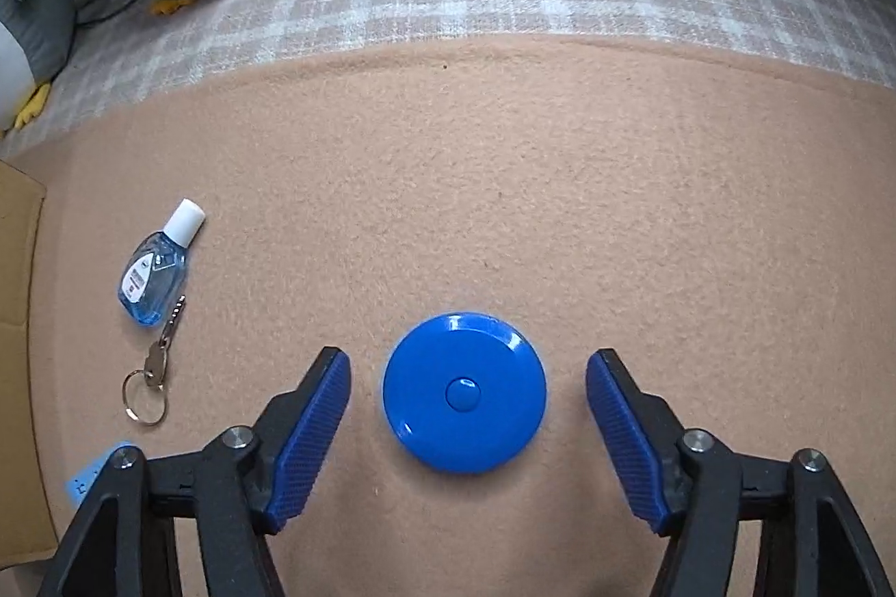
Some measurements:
With the small blue bottle as the reference, the round blue disc lies to the right in the picture.
Looking at the image, the small blue bottle is positioned relative to the round blue disc in this vertical direction: up.
